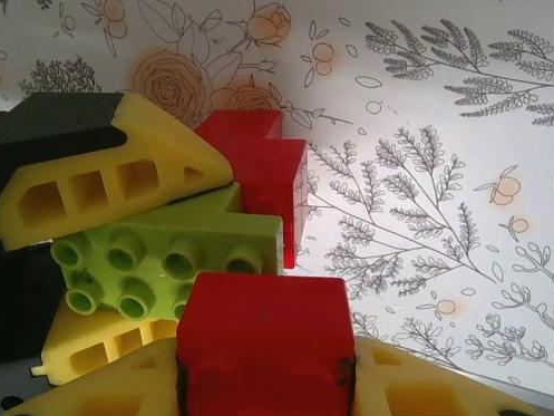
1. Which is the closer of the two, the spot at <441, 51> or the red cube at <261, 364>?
The red cube at <261, 364>
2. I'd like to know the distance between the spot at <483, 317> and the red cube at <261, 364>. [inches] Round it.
7in
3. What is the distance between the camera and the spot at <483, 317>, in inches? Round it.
9in
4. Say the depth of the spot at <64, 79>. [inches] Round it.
8in
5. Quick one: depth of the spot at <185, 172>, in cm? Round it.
12cm
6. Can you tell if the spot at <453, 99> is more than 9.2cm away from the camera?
Yes
